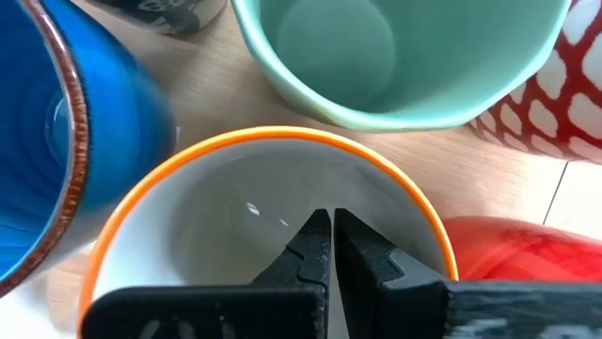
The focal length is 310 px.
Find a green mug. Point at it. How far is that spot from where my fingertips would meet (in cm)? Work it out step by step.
Where the fingertips would meet: at (336, 223), depth ≈ 10.9 cm
Green mug: at (381, 65), depth ≈ 16.5 cm
Ahead = object depth - fingertip depth = 16.5 - 10.9 = 5.6 cm
Right of the fingertips ≈ 3.0 cm
Down from the fingertips ≈ -7.5 cm
Straight-line distance = √(ahead² + right² + down²) = √(5.6² + 3.0² + (-7.5)²) = 9.8 cm
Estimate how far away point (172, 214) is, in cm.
9.6
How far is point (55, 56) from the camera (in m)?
0.06
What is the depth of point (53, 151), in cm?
14.5
